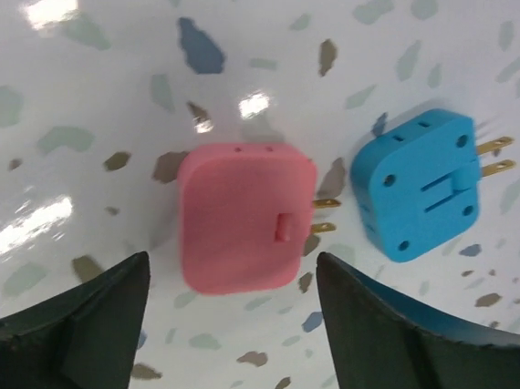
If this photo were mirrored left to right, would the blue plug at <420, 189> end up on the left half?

yes

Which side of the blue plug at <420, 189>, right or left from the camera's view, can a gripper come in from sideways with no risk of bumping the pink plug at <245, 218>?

right

